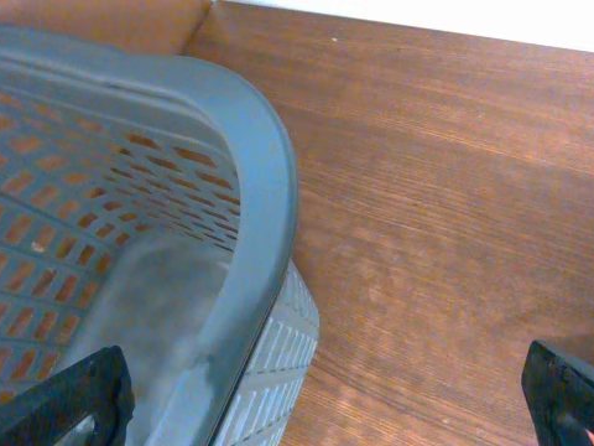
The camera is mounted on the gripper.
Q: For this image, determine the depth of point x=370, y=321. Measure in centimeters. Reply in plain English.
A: About 37.7 centimetres.
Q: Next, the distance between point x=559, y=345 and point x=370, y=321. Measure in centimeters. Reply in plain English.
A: Best guess: 16.4 centimetres.
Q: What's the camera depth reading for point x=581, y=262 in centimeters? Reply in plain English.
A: The depth is 34.2 centimetres.
